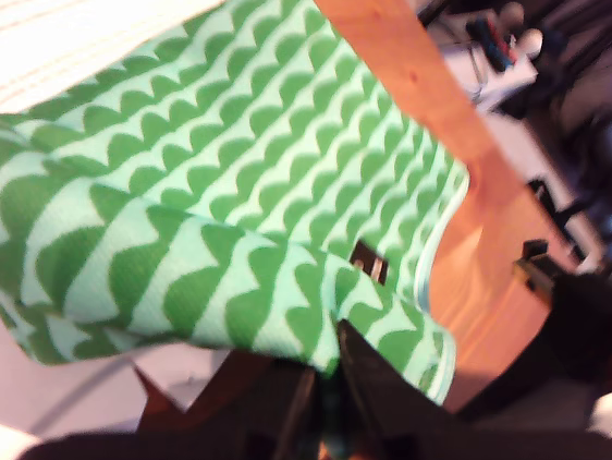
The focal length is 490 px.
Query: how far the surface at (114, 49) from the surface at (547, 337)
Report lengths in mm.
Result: 221
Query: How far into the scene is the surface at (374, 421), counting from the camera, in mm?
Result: 82
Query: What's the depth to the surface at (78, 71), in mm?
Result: 209
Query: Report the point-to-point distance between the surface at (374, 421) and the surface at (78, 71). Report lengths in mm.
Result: 193
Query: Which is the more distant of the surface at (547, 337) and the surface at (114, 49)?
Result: surface at (114, 49)
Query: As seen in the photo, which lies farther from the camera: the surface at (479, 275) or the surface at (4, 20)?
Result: surface at (479, 275)
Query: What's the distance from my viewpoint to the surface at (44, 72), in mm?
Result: 199
